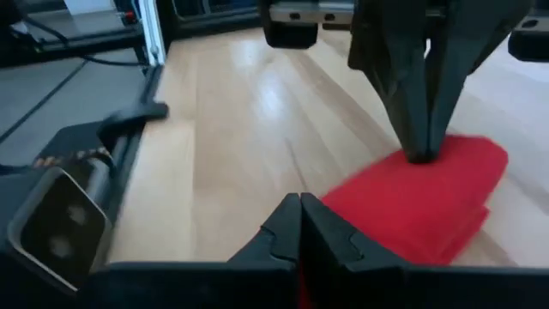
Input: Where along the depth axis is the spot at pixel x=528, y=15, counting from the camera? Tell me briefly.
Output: Roughly 0.145 metres.
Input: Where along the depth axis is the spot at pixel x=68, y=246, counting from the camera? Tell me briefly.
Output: Roughly 0.124 metres.
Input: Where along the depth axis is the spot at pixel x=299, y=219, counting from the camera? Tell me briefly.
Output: Roughly 0.081 metres.
